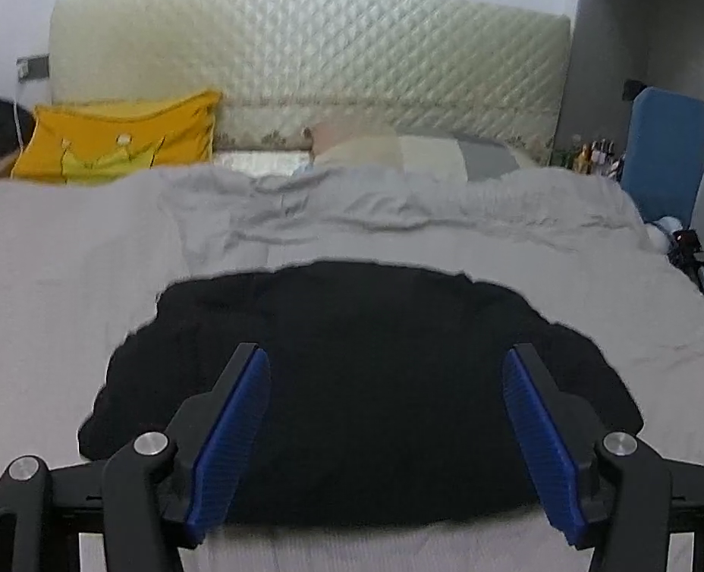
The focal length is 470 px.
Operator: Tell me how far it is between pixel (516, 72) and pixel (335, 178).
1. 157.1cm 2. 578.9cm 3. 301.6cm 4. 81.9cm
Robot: 4.
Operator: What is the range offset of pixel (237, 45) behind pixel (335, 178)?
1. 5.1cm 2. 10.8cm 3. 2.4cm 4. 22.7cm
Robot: 4.
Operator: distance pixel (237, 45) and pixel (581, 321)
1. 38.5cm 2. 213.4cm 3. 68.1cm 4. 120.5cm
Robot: 4.
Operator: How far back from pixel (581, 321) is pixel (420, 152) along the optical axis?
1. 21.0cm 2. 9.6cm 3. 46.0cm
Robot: 3.
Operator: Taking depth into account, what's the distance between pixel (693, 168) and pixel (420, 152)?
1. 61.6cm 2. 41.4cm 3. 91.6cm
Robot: 3.
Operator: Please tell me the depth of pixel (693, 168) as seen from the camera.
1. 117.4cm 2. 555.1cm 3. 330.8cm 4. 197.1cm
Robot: 1.
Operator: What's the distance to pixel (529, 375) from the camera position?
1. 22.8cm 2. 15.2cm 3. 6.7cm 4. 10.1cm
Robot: 4.
